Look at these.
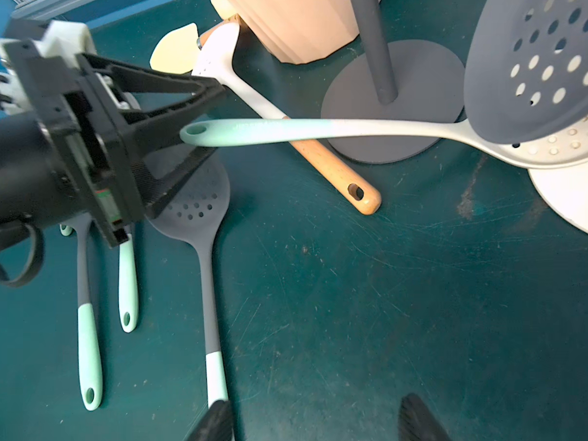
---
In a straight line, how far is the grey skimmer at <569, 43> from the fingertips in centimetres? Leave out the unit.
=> 16.7
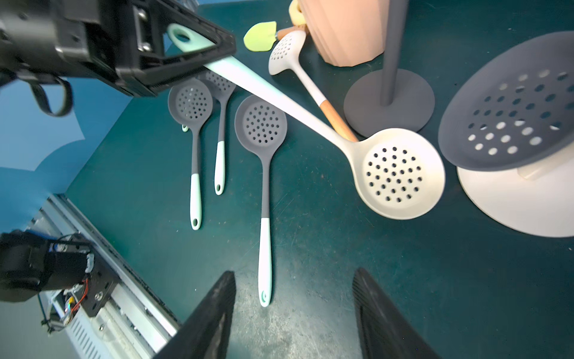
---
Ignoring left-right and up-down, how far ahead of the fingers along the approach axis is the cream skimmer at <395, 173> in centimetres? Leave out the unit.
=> 16.8
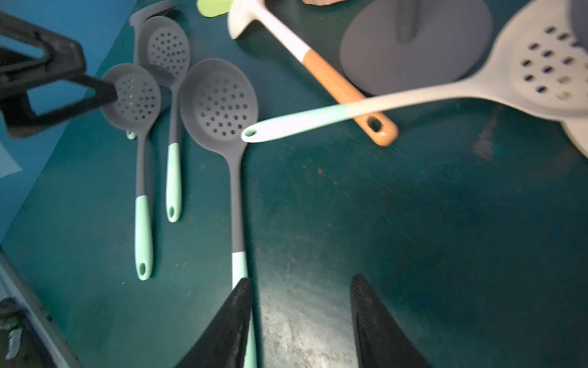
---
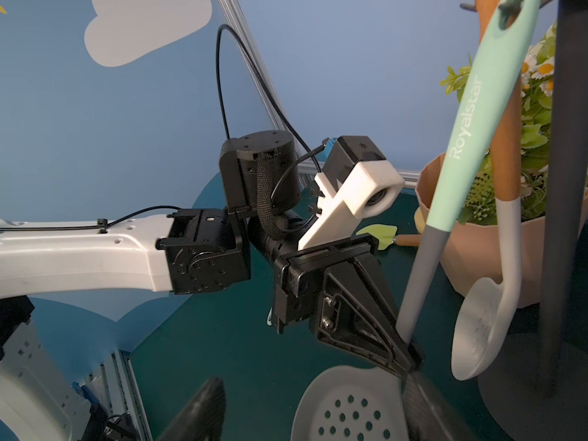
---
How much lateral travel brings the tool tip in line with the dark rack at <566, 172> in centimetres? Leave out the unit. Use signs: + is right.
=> 16.7
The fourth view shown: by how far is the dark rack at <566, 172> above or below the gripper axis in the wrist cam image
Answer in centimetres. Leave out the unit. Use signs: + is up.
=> 4.0
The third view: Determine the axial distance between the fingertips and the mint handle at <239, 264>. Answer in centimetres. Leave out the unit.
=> 8.3
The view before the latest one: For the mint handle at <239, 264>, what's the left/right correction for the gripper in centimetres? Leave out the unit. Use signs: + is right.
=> -5.6
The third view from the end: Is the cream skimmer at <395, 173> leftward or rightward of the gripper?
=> right
